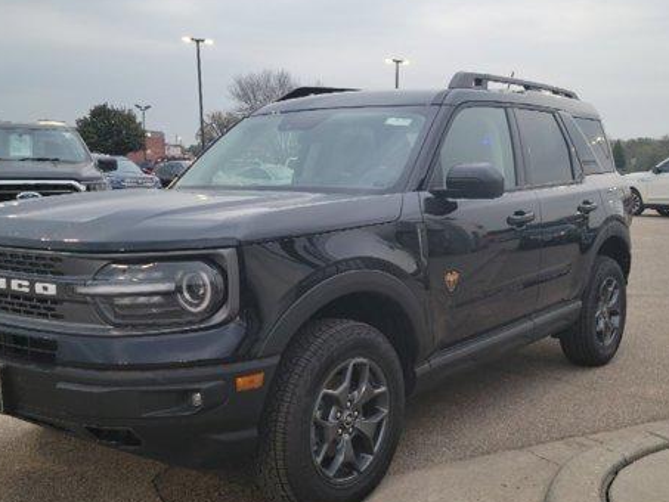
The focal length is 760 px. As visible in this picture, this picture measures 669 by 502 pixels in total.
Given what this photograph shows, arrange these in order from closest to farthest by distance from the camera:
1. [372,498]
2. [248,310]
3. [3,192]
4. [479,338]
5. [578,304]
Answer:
[248,310]
[372,498]
[479,338]
[578,304]
[3,192]

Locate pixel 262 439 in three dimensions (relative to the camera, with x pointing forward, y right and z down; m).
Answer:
(2.93, -0.28, 0.72)

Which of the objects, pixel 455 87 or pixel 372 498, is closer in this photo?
pixel 372 498

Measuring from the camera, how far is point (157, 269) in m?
2.73

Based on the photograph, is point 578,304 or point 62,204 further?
point 578,304

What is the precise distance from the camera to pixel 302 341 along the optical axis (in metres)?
3.02

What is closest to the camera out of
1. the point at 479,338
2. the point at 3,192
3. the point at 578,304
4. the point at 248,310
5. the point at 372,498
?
the point at 248,310

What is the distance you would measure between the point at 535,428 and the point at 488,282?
896mm

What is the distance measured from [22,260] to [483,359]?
234cm

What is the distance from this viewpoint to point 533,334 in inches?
178

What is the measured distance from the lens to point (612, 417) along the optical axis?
432 cm

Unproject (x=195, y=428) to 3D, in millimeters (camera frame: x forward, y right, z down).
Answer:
(2721, -491, 632)

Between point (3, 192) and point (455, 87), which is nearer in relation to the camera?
point (455, 87)

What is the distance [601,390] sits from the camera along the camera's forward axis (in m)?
4.85

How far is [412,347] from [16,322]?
67.0 inches

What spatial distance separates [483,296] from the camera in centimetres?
398

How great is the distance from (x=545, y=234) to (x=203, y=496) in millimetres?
2443

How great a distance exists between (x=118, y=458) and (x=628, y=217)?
13.2 ft

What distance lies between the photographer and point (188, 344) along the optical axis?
8.80 feet

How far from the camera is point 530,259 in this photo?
4.34m

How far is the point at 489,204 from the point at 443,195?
0.46 m

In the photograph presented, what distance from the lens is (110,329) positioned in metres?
2.74

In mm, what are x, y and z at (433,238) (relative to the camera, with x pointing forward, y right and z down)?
(3601, 469, -59)
